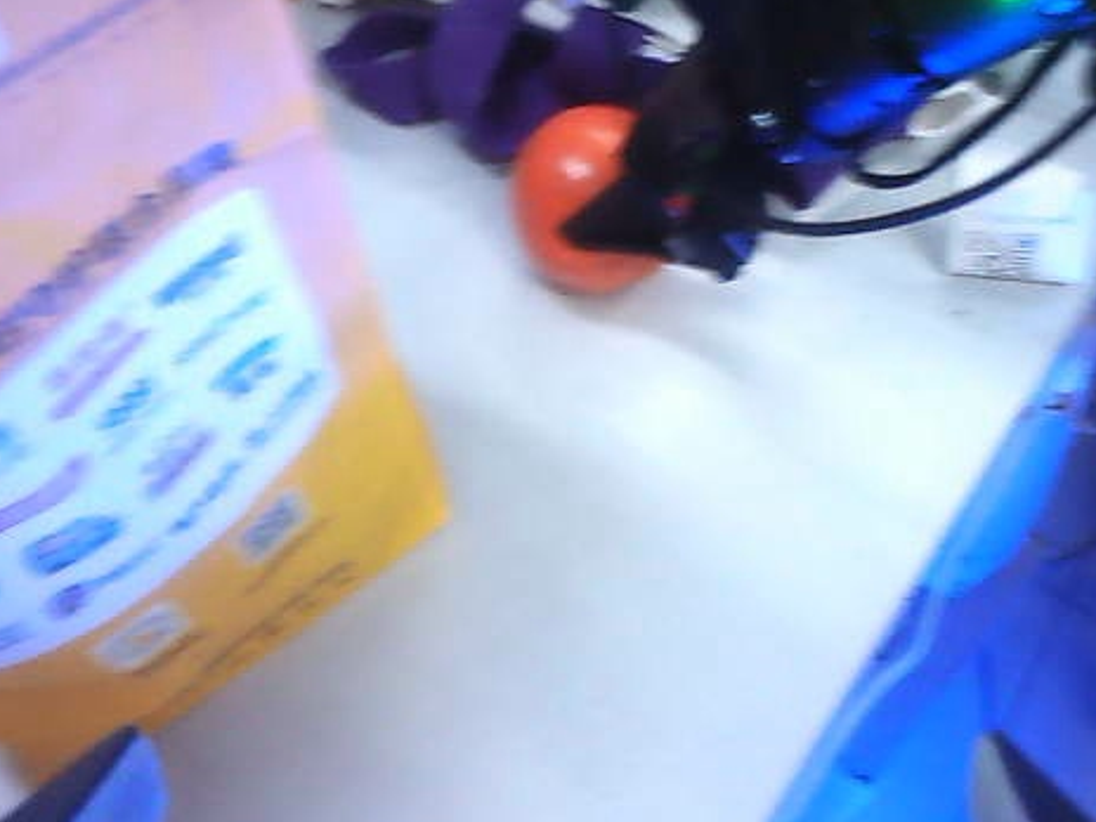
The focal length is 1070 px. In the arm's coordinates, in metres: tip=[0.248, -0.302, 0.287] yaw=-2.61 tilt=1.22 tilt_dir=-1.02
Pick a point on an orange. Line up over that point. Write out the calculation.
Orange: pixel (584, 197)
Going straight down, the gripper lands: below the picture
Gap right in the picture: about -0.033 m
Gap up in the picture: about 0.276 m
Picture right, in the arm's axes = (cos(yaw), sin(yaw)) = (cos(-2.61), sin(-2.61)) = (-0.862, -0.507)
Picture up, in the arm's axes = (-sin(yaw), cos(yaw)) = (0.507, -0.862)
Move = gap right * picture right + gap up * picture up = -0.033 * (-0.862, -0.507) + 0.276 * (0.507, -0.862) = (0.168, -0.221) m
Target = tip + move = (0.248, -0.302) + (0.168, -0.221) = (0.416, -0.523) m
Distance to move = sqrt(0.168^2 + (-0.221)^2) = 0.278 m
Lined up before the move (within 0.02 m)? 0.278 >= 0.02, so no
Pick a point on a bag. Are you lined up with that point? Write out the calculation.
Bag: pixel (114, 341)
Going straight down, the gripper lands: below the picture
Gap right in the picture: about -0.106 m
Gap up in the picture: about 0.103 m
Picture right, in the arm's axes = (cos(yaw), sin(yaw)) = (cos(-2.61), sin(-2.61)) = (-0.862, -0.507)
Picture up, in the arm's axes = (-sin(yaw), cos(yaw)) = (0.507, -0.862)
Move = gap right * picture right + gap up * picture up = -0.106 * (-0.862, -0.507) + 0.103 * (0.507, -0.862) = (0.144, -0.035) m
Target = tip + move = (0.248, -0.302) + (0.144, -0.035) = (0.392, -0.337) m
Distance to move = sqrt(0.144^2 + (-0.035)^2) = 0.148 m
Lined up (within 0.02 m)? 0.148 >= 0.02, so no
